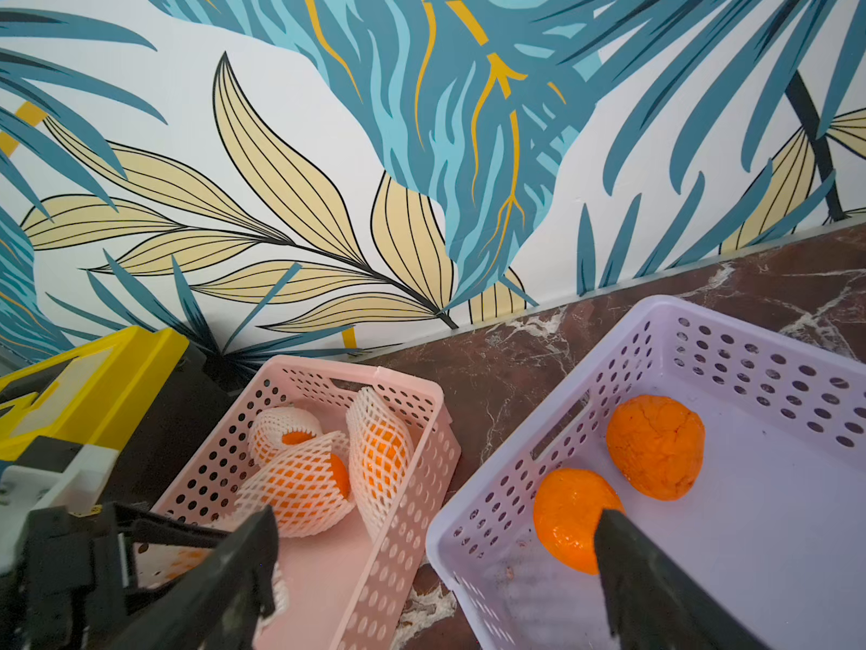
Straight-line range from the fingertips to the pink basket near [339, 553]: 29.3 cm.
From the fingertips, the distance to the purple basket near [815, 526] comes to 28.8 cm.
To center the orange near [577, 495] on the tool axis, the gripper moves 10.0 cm to the right and 12.7 cm down.
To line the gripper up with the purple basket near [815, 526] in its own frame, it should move 24.3 cm to the right and 12.5 cm down.
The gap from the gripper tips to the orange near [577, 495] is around 19.8 cm.
